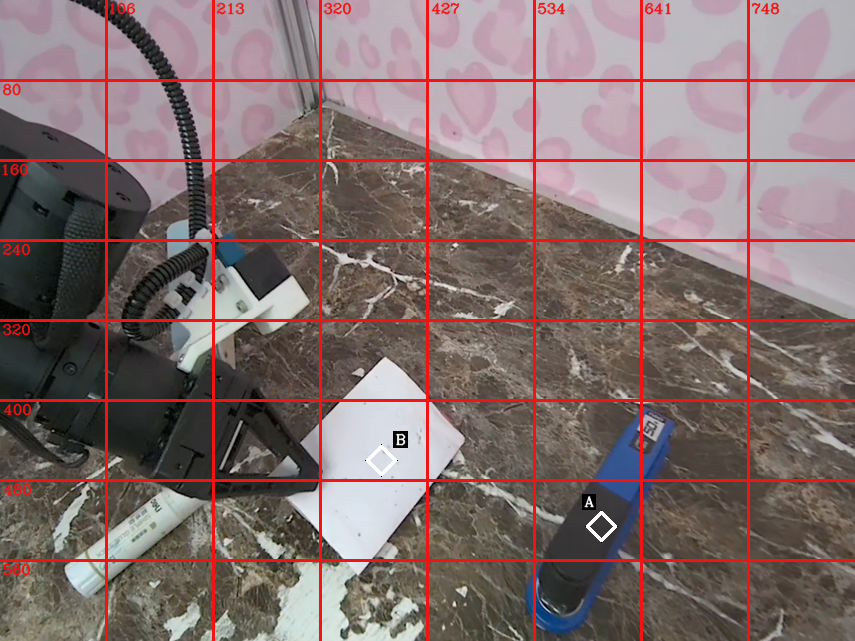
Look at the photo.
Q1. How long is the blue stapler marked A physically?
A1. About 15.2 cm.

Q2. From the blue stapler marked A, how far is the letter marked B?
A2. roughly 15.2 cm

